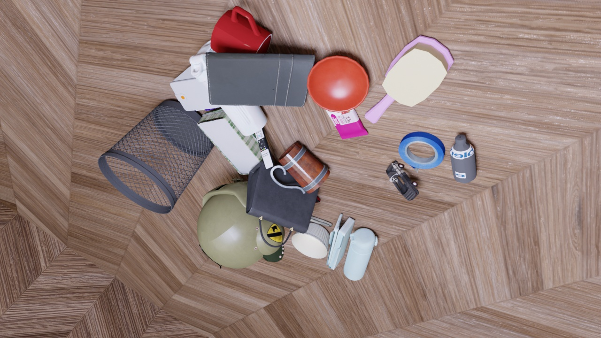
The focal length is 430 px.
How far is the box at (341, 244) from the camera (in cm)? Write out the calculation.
Edge pixels: (348, 217), (330, 269)
Physical span ≈ 15.8 cm
Span in pixels = √((348 - 330)² + (269 - 217)²) = 55 px
Depth = focal length × physical span / span in pixels = 430 × 15.8 / 55 = 123.5 cm
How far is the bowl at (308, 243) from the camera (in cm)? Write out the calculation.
Edge pixels: (291, 240), (329, 240)
Physical span ≈ 11.4 cm
Span in pixels = 329 - 291 = 38 px
Depth = focal length × physical span / span in pixels = 430 × 11.4 / 38 = 129.0 cm
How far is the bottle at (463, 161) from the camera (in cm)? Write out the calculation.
Edge pixels: (460, 133), (466, 183)
Physical span ≈ 10.0 cm
Span in pixels = √((466 - 460)² + (183 - 133)²) = 50 px
Depth = focal length × physical span / span in pixels = 430 × 10.0 / 50 = 86.0 cm
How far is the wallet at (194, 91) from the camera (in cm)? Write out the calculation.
Edge pixels: (186, 68), (215, 108)
Physical span ≈ 12.2 cm
Span in pixels = √((215 - 186)² + (108 - 68)²) = 49 px
Depth = focal length × physical span / span in pixels = 430 × 12.2 / 49 = 107.1 cm
